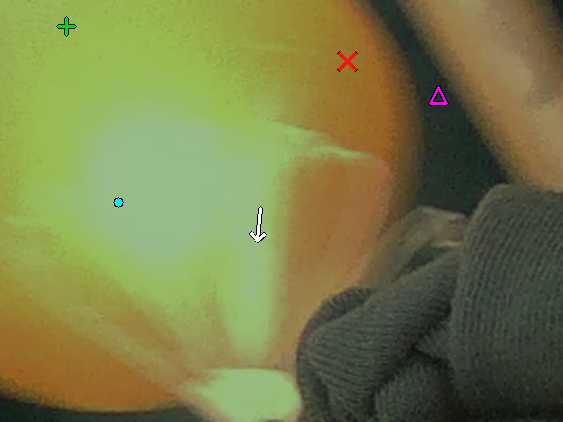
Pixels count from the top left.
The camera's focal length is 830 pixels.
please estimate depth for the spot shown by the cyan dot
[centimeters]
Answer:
Estimated at 38.2cm.
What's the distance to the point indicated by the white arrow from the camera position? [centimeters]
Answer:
Around 38.5cm.
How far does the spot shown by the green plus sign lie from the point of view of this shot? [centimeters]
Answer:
35.2cm or so.
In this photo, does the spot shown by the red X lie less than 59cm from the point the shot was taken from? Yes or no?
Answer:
yes
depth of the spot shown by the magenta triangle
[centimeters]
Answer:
Around 35.0cm.
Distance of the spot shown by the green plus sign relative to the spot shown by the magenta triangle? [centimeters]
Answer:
~15.7cm
